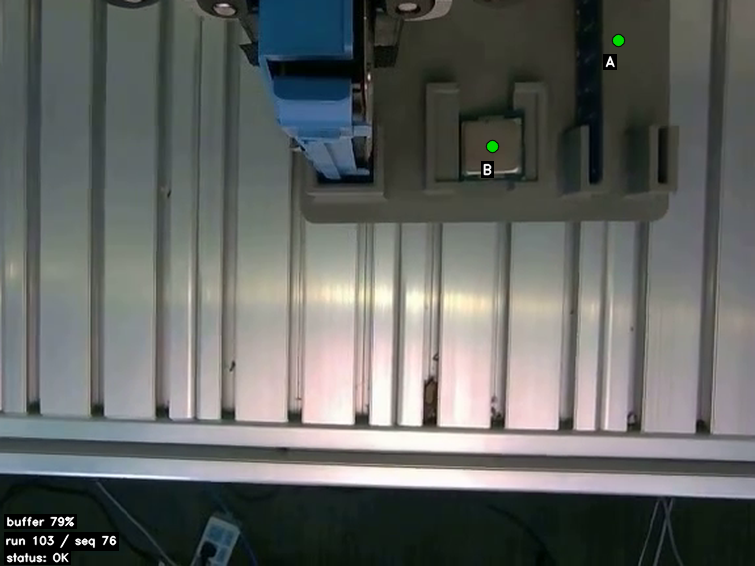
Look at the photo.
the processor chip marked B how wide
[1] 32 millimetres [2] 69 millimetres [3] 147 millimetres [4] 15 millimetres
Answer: 1
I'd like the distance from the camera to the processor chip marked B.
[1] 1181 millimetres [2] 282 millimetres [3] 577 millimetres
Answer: 2
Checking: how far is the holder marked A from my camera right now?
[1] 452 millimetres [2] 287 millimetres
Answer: 2
